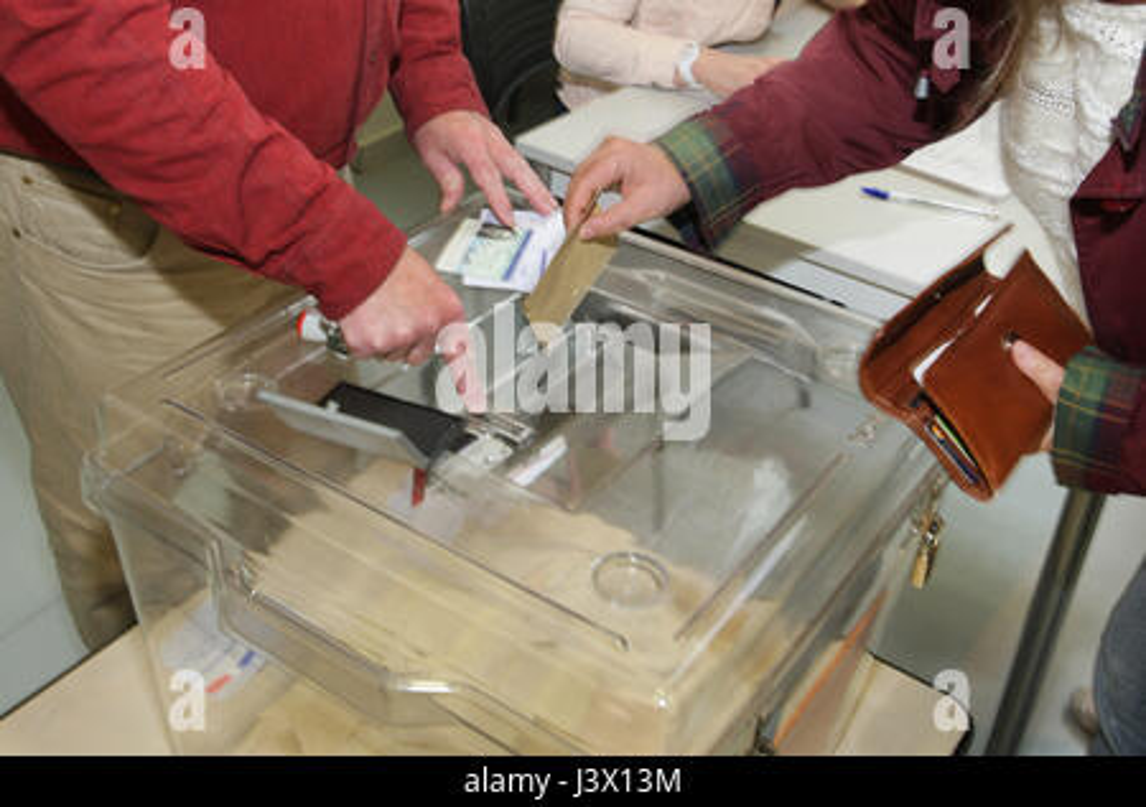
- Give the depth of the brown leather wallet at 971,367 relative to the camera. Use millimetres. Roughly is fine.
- 1074 mm
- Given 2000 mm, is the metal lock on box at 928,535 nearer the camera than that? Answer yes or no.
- Yes
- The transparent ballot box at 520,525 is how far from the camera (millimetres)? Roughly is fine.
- 1040 mm
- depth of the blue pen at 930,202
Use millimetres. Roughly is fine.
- 1638 mm
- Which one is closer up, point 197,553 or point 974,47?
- Point 197,553
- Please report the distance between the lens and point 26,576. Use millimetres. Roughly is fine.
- 1932 mm
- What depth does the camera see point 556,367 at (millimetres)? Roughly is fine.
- 1159 mm
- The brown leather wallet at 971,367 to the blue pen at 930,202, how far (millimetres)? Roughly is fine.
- 601 mm
